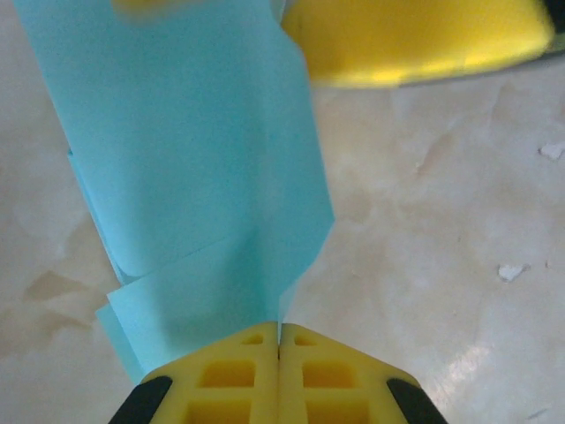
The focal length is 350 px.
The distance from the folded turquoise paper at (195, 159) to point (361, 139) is 57 millimetres.
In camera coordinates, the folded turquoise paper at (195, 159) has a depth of 113 millimetres.
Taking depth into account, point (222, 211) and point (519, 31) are 87 millimetres apart.
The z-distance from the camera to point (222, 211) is 110 millimetres.
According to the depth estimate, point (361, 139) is 120 millimetres from the camera.
